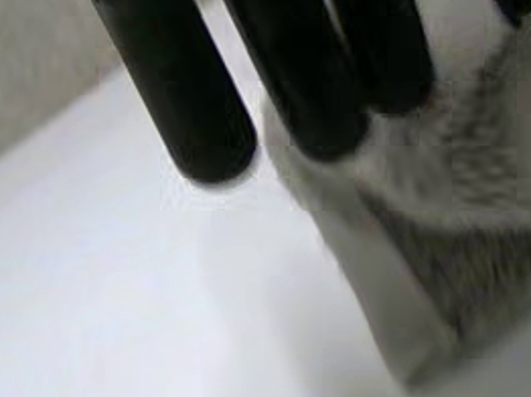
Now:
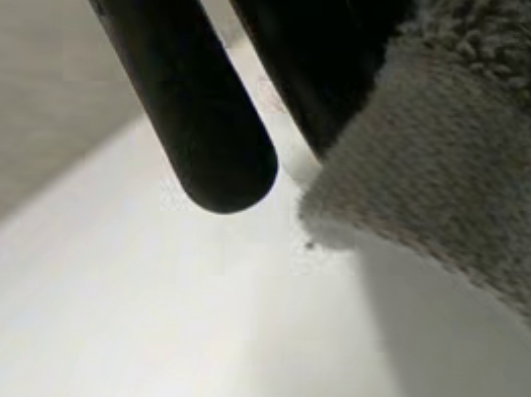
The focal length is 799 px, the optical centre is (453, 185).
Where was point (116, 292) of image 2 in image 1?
[90, 213]
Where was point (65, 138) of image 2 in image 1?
[76, 66]
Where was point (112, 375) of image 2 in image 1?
[70, 289]
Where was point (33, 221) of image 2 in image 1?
[39, 145]
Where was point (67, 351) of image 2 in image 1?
[39, 265]
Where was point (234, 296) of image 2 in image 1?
[184, 220]
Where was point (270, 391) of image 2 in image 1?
[194, 309]
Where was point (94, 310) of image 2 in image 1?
[68, 229]
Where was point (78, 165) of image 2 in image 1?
[87, 93]
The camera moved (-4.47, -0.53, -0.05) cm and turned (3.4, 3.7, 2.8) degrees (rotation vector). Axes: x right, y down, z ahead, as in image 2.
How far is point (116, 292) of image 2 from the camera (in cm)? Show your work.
Match in image 1: (90, 213)
Lens distortion: small
With the camera's turn undone = (90, 213) rotated by (-3.4, -3.7, -2.8) degrees = (27, 282)
Shift in x = 27 - 116 = -89 px
Pixels from centre = 27 - 453 = -426 px
Depth = (focal length * move right - pixels from centre * move ahead) / shift = (799 * (-4.47) - (-426) * (-0.05)) / (-89) = (-3571.53 - 21.3) / (-89) = -3592.83 / (-89) = 40.4 cm
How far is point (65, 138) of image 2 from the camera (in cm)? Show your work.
Match in image 1: (76, 66)
Lens distortion: small
With the camera's turn undone = (76, 66) rotated by (-3.4, -3.7, -2.8) degrees = (9, 131)
Shift in x = 9 - 65 = -56 px
Pixels from centre = 9 - 453 = -444 px
Depth = (focal length * move right - pixels from centre * move ahead) / shift = (799 * (-4.47) - (-444) * (-0.05)) / (-56) = (-3571.53 - 22.2) / (-56) = -3593.73 / (-56) = 64.2 cm
